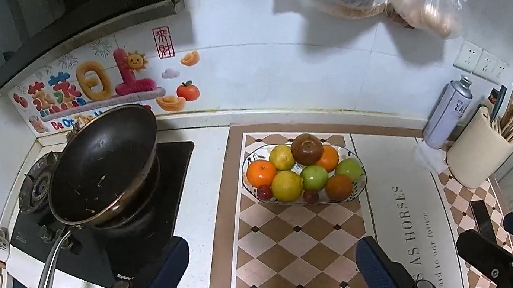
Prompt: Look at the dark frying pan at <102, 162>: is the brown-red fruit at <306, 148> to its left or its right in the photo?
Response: Right

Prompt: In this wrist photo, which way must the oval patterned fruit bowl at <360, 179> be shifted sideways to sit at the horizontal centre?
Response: Left

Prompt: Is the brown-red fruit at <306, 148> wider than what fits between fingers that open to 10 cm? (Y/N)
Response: N

